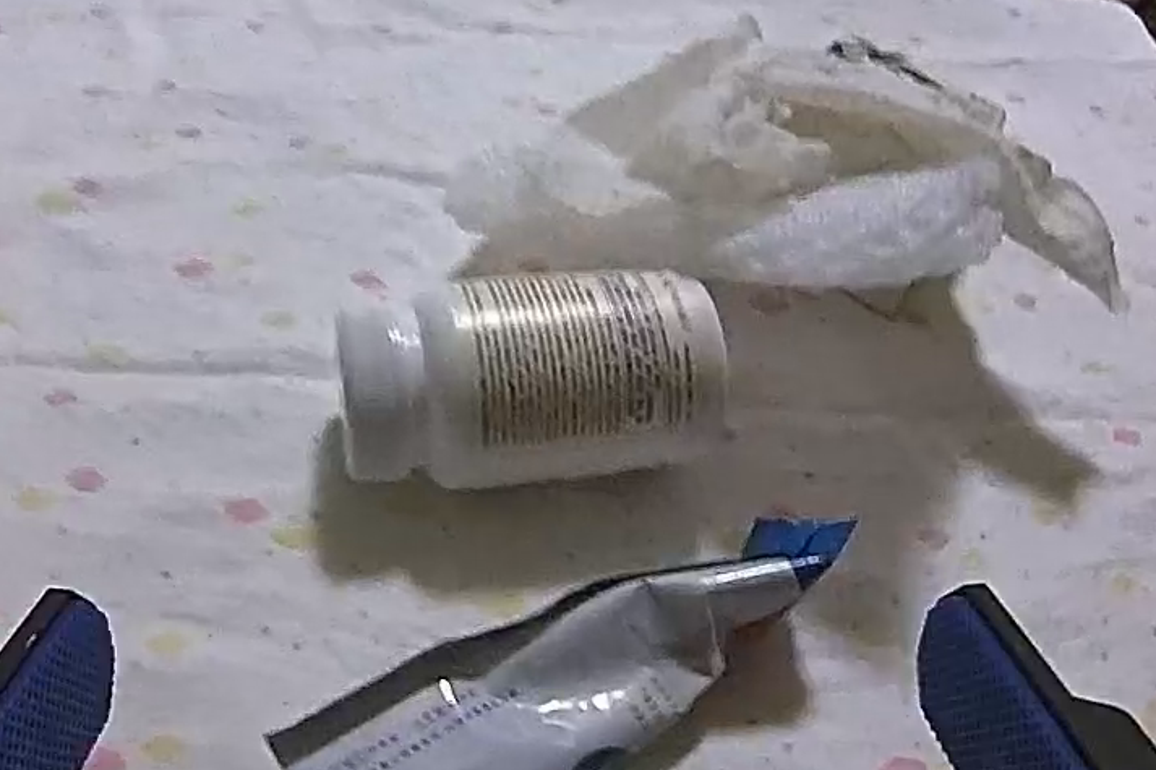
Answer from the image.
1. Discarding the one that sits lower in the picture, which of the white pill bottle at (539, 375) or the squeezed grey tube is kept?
the white pill bottle
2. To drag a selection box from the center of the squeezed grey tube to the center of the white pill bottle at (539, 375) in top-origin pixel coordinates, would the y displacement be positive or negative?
negative
